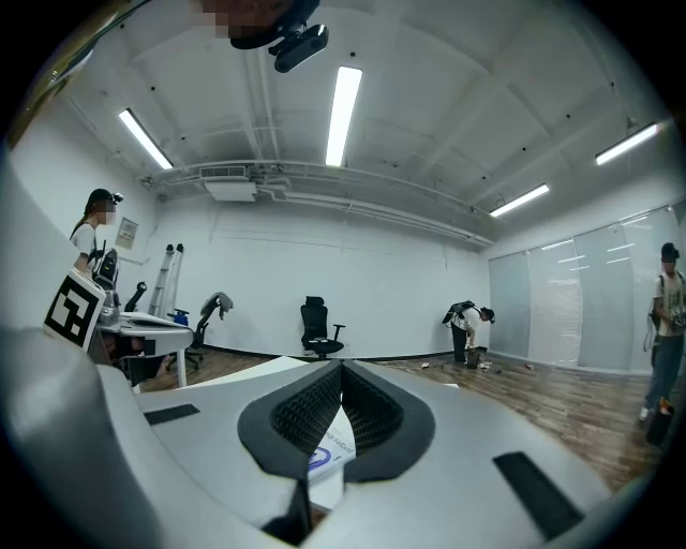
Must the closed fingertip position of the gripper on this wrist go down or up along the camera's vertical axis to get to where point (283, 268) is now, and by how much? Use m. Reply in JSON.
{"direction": "up", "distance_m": 0.246}

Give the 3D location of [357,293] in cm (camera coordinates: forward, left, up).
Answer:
(288.1, -24.4, -24.2)

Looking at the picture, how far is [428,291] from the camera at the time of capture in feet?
10.37

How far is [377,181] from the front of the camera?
260.4 cm

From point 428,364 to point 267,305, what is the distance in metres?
3.07

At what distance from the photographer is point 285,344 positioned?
2.55 meters

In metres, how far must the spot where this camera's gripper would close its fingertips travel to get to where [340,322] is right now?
2.75

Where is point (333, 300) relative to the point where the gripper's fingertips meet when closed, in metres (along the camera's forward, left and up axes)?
(2.683, 0.166, -0.312)

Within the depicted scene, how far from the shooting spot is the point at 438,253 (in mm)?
3339

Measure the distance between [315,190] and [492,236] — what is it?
458.0 centimetres

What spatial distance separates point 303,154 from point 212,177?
1.55 metres

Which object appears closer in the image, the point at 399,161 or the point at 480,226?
the point at 399,161

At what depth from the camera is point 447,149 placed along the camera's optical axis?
1.92 m

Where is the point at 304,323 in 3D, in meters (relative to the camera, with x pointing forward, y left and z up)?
(2.408, 0.598, -0.669)

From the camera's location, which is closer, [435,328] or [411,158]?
[411,158]

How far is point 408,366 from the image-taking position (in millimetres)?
2610

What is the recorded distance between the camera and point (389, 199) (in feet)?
9.99

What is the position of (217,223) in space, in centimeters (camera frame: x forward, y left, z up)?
(254.2, 242.6, 107.9)

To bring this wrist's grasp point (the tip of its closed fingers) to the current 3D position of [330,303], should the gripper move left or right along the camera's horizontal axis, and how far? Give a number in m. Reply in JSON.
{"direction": "left", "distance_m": 0.221}

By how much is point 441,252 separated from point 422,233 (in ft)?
2.04

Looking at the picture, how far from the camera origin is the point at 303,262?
2768mm

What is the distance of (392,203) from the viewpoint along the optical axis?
3.05 m

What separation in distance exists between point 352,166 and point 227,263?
115.64 inches

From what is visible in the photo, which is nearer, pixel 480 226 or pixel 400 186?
pixel 400 186

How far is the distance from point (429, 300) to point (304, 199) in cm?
306.7
